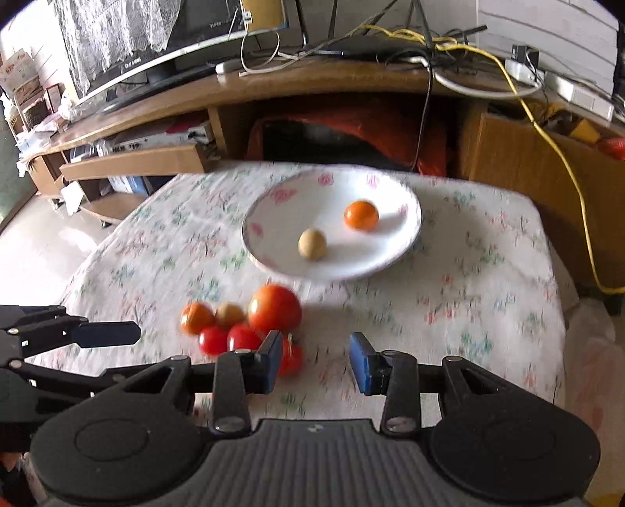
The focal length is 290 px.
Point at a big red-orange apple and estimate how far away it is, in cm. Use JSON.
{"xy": [274, 309], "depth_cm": 22.0}
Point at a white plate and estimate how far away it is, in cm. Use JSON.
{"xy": [274, 218], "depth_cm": 32.0}
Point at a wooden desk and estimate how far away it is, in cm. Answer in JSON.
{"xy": [313, 90], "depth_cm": 33.8}
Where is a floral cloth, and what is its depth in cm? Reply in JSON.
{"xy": [469, 293], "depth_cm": 23.4}
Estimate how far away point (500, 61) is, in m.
0.412
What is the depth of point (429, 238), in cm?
28.7
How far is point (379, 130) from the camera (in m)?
0.415
